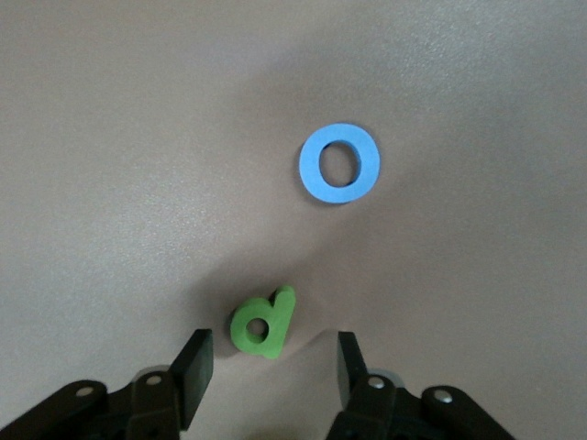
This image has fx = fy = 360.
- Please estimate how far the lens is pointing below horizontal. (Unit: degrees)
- 82 deg
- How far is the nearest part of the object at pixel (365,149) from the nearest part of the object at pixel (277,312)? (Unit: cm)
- 4.0 centimetres
